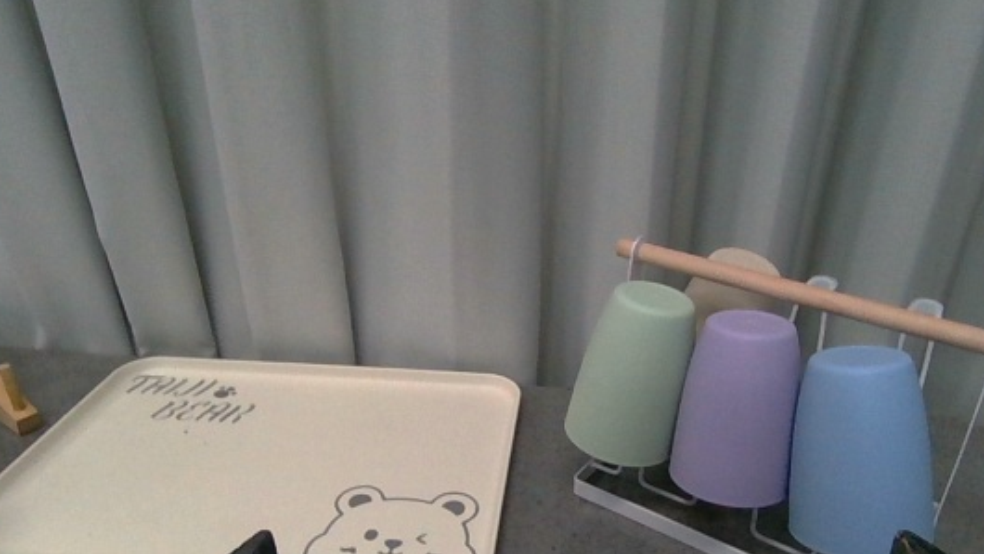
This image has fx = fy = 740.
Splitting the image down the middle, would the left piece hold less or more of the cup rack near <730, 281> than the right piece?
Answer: Less.
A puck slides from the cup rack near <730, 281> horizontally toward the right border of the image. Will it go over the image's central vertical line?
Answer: No.
